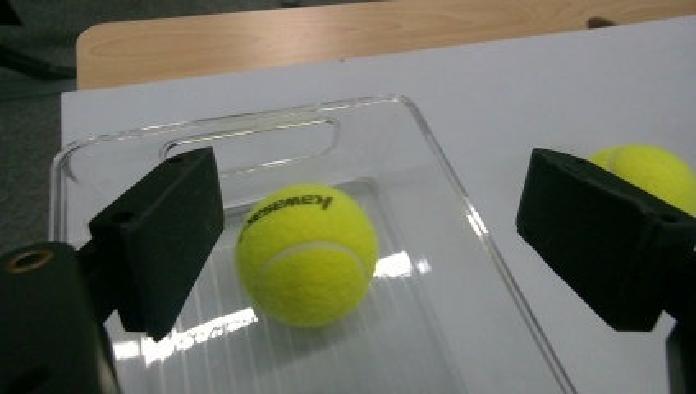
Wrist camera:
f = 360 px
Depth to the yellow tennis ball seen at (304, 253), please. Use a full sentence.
In this image, the depth of the yellow tennis ball seen at (304, 253) is roughly 0.144 m.

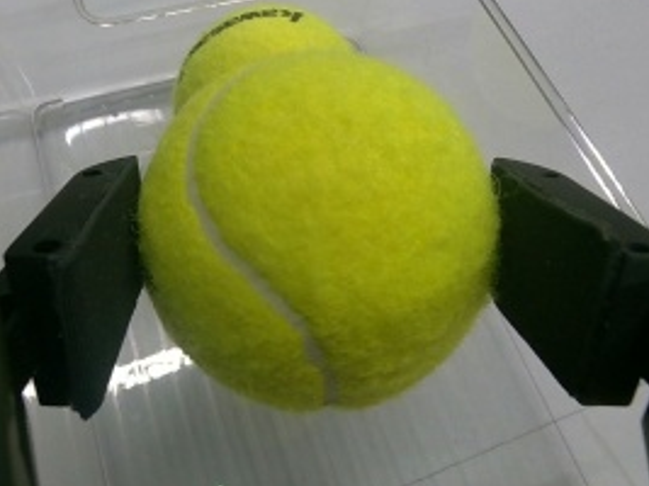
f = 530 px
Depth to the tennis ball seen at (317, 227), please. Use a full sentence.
In this image, the depth of the tennis ball seen at (317, 227) is roughly 0.083 m.

